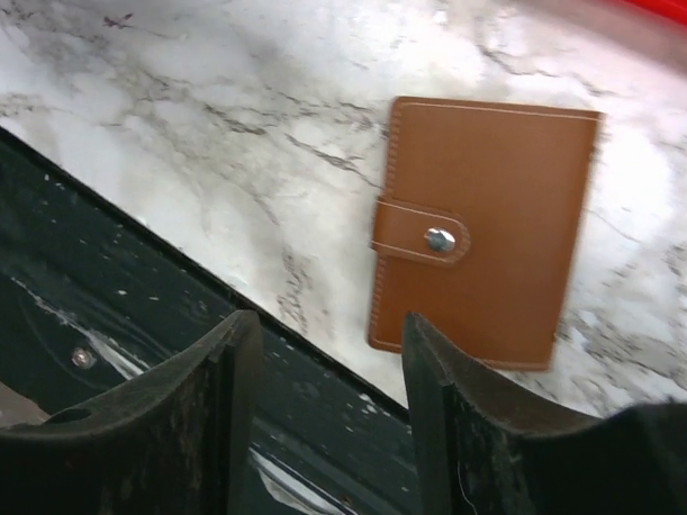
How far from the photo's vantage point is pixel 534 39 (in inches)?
7.32

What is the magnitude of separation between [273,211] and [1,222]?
0.151m

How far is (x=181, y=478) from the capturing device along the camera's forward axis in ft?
0.271

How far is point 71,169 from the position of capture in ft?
0.787

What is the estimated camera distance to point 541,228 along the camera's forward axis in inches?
7.32

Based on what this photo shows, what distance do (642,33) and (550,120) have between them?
4.9 cm

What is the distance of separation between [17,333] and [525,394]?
27.8 centimetres

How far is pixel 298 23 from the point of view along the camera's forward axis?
0.665 feet

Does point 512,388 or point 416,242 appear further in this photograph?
point 416,242

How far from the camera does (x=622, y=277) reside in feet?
0.651

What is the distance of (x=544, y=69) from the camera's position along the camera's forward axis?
7.39 inches

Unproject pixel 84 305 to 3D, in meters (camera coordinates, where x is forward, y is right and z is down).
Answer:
(0.255, -0.135, 0.025)

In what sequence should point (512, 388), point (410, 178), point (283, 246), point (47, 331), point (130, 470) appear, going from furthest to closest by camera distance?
point (47, 331) → point (283, 246) → point (410, 178) → point (512, 388) → point (130, 470)

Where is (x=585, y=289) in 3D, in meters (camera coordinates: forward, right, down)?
(0.202, 0.101, 0.013)

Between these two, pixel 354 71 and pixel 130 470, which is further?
pixel 354 71

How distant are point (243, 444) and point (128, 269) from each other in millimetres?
148

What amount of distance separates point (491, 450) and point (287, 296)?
17.7 cm

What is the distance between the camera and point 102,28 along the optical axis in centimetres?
22.1

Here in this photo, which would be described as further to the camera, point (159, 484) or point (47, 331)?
point (47, 331)

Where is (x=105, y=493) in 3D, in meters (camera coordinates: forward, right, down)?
(0.058, -0.029, 0.028)

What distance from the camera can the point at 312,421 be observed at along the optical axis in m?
0.244

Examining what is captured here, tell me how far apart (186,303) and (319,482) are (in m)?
0.115

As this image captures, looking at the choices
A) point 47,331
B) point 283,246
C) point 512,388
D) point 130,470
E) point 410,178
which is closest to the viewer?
point 130,470
